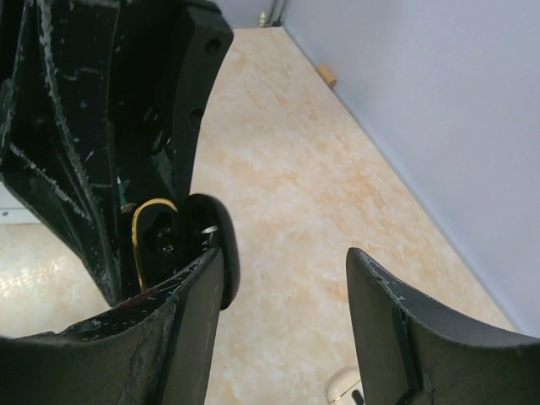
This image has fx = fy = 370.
the surface at (249, 285) vs the surface at (442, 157) farther: The surface at (442, 157)
measured distance the surface at (4, 72) to the surface at (420, 119): 626 mm
farther from viewpoint the surface at (12, 214) vs the surface at (405, 176): The surface at (405, 176)
range offset the surface at (420, 119) behind the surface at (4, 72): 494 mm
camera depth of the surface at (478, 269): 614 mm
measured distance the surface at (478, 269) to the surface at (442, 157): 208 mm
